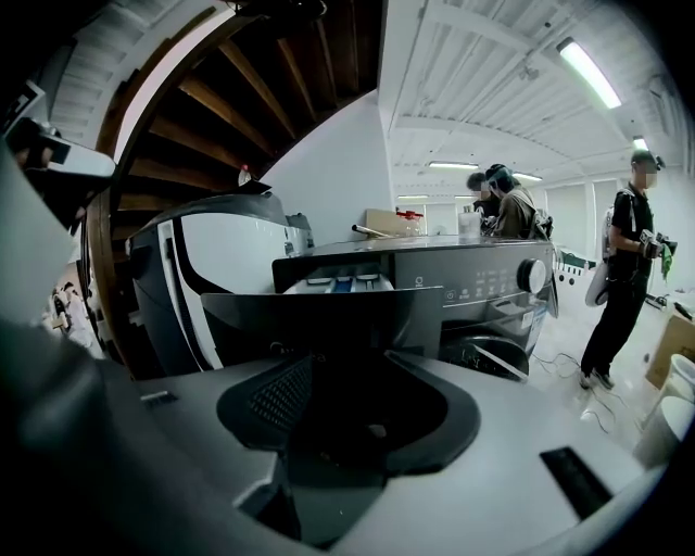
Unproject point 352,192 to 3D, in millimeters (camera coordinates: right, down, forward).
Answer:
(51, -790, 1548)

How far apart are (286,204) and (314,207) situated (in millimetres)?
299

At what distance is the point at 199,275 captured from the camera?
1.234 feet

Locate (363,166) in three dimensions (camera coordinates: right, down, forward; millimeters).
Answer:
(160, -1055, 1481)

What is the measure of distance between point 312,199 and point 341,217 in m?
0.352

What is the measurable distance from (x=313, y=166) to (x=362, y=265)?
1.692m

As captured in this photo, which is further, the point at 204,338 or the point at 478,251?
the point at 204,338

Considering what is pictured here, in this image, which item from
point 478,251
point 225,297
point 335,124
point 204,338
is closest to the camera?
point 225,297

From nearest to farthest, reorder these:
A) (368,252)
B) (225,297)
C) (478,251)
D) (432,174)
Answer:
1. (225,297)
2. (368,252)
3. (478,251)
4. (432,174)

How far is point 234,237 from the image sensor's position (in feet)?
1.322

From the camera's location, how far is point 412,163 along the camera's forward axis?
11.211 feet

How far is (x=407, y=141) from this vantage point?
246.4 centimetres

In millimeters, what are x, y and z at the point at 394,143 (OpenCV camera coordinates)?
(895, -2411, 2570)

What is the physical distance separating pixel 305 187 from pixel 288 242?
1154 millimetres

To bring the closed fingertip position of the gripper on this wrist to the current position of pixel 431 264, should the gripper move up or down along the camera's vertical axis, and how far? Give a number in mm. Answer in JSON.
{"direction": "up", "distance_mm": 63}

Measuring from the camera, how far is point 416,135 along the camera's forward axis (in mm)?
2195

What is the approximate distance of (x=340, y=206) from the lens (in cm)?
158.2

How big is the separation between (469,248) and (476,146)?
3.956 m

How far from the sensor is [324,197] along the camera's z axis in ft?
5.093

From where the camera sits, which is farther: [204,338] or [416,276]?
[204,338]

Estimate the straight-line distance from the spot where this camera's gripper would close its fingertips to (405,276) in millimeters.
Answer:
155

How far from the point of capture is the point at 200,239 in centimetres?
36.5

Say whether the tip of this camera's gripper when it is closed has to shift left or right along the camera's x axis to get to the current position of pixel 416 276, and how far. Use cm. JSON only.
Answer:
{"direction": "right", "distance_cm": 10.5}

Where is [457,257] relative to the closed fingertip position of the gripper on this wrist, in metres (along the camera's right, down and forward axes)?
(0.166, -0.073, 0.103)

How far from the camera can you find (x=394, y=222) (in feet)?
5.033

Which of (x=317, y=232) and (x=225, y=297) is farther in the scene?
(x=317, y=232)

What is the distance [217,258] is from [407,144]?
141.89 inches
